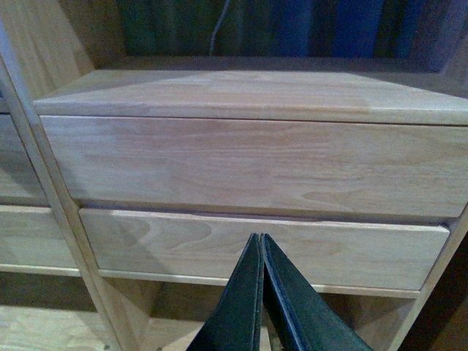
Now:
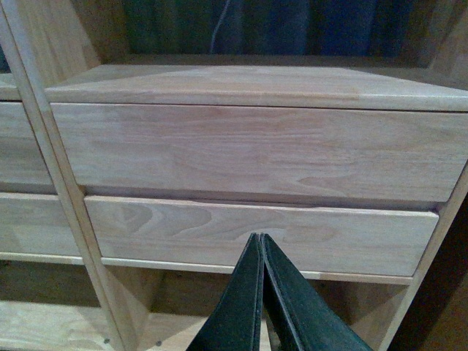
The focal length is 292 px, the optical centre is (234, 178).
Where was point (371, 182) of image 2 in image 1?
[379, 197]
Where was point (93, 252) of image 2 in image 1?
[90, 264]
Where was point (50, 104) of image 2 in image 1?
[39, 117]
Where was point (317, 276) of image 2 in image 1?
[321, 289]
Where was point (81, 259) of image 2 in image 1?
[78, 270]
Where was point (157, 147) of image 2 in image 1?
[154, 161]
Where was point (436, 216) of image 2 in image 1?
[447, 231]
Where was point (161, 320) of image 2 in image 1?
[161, 325]
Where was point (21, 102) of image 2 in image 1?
[9, 115]
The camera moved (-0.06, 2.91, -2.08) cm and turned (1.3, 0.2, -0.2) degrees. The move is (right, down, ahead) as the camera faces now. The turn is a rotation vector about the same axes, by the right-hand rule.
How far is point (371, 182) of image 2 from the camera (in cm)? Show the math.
Same point in image 1: (379, 197)
Lens distortion: small
Without the rotation = (379, 197) rotated by (-1.3, -0.2, 0.2) degrees = (378, 204)
Shift in y = 204 - 182 = 22 px
Pixels from centre = 204 - 178 = 26 px
Depth = (focal length × move down - pixels from centre × move ahead) / shift = (292 × 2.91 - 26 × (-2.08)) / 22 = (849.72 - (-54.08)) / 22 = 903.8 / 22 = 41.1 cm
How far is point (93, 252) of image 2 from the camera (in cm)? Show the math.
Same point in image 1: (90, 264)
Lens distortion: small
Without the rotation = (90, 264) rotated by (-1.3, -0.2, 0.2) degrees = (87, 271)
Shift in y = 271 - 252 = 19 px
Pixels from centre = 271 - 178 = 93 px
Depth = (focal length × move down - pixels from centre × move ahead) / shift = (292 × 2.91 - 93 × (-2.08)) / 19 = (849.72 - (-193.44)) / 19 = 1043.16 / 19 = 54.9 cm
